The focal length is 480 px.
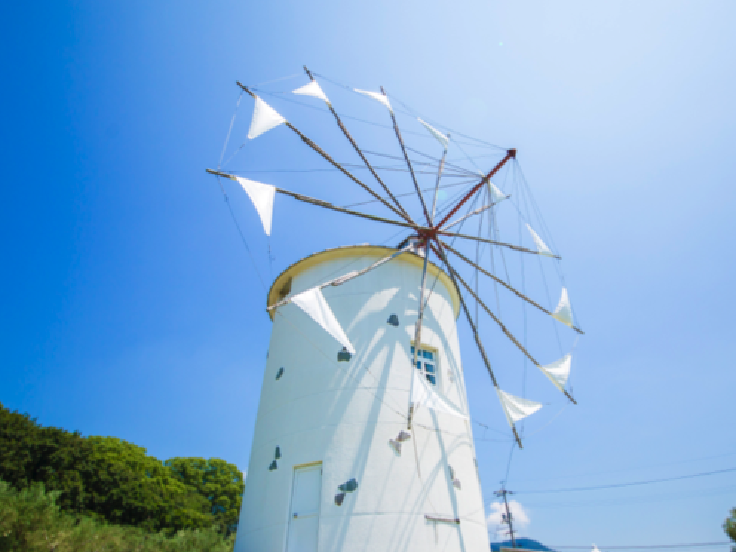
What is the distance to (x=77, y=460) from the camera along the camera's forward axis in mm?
39094

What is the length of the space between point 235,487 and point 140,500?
1386cm

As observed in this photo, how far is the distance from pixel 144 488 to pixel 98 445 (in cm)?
568

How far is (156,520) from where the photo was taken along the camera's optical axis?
40.6 metres

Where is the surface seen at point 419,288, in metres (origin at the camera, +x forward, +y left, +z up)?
(14.87, -1.67, -0.45)

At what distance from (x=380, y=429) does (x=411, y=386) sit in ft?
4.69

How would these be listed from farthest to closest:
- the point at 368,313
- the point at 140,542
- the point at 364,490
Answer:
the point at 140,542 → the point at 368,313 → the point at 364,490

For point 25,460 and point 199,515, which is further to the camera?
point 199,515

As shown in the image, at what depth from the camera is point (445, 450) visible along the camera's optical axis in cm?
1273

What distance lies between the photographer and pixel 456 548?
38.2ft

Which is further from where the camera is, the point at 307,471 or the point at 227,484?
the point at 227,484

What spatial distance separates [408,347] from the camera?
45.0ft

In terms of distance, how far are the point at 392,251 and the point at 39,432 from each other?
37282 millimetres

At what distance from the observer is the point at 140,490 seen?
40.4 meters

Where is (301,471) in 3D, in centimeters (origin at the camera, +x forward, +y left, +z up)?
(1228, 160, -500)

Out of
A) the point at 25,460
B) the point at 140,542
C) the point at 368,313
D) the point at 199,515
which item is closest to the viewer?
the point at 368,313

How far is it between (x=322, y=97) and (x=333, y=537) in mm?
12454

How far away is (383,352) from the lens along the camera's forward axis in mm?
13197

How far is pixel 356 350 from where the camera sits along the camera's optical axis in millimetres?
13129

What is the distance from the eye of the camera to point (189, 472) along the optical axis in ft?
169

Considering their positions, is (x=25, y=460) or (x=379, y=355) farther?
(x=25, y=460)

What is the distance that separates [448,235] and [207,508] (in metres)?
43.4

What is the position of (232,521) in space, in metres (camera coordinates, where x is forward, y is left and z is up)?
(48.07, 13.07, -24.39)
